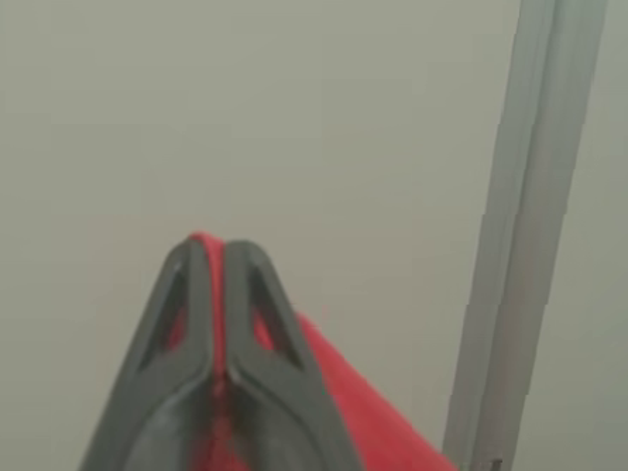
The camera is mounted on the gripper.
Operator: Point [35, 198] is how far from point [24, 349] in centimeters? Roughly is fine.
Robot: 9
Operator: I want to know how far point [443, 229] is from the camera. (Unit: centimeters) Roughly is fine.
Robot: 49
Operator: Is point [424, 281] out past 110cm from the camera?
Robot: No.
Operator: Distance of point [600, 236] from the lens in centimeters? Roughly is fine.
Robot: 52
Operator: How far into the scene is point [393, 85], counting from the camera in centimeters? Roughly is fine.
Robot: 45
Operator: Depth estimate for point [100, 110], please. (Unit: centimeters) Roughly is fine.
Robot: 39
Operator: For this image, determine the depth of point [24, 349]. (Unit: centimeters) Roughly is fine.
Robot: 40
